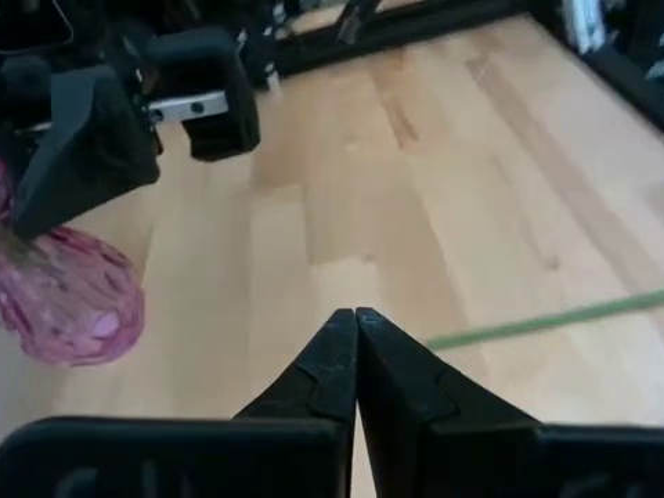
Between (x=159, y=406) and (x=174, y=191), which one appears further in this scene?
(x=174, y=191)

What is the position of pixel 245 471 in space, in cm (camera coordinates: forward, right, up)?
(3.5, -0.7, -1.8)

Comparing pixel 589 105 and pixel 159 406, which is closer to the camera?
pixel 159 406

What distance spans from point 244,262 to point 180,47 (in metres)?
0.189

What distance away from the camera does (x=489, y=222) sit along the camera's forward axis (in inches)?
13.25

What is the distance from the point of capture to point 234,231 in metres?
0.380

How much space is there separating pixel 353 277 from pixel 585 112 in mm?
255

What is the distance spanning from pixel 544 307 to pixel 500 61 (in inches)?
12.07

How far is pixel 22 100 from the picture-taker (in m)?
0.196

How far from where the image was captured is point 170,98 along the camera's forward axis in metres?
0.204

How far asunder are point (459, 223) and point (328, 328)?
0.268m

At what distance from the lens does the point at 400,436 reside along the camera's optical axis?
0.068 m

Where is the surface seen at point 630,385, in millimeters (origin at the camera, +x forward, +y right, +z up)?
(244, 155, -71)

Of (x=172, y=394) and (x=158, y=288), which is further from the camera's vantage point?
(x=158, y=288)

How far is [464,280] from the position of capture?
0.306 metres

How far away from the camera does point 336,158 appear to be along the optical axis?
0.422 meters

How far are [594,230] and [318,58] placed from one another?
36.7 cm

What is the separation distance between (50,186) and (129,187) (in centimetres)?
4.3

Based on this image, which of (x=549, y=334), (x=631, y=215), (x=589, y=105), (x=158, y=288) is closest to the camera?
(x=549, y=334)

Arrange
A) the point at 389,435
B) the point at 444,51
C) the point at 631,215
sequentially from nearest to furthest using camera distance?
the point at 389,435, the point at 631,215, the point at 444,51

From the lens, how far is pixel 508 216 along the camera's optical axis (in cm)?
33.6

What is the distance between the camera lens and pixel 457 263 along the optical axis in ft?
1.038

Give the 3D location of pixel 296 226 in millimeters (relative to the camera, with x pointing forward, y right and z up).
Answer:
(371, -30, 19)
